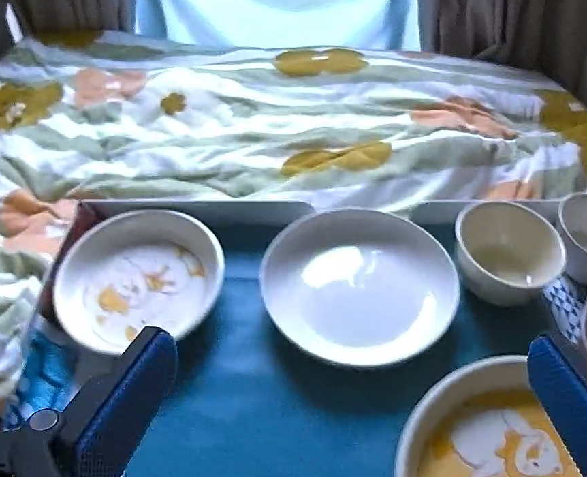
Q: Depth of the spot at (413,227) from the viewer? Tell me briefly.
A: It's 16.5 inches away.
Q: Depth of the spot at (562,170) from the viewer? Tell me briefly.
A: It's 30.7 inches away.
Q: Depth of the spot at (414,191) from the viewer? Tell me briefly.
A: It's 29.3 inches away.
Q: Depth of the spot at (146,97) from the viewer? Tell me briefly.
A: It's 38.6 inches away.
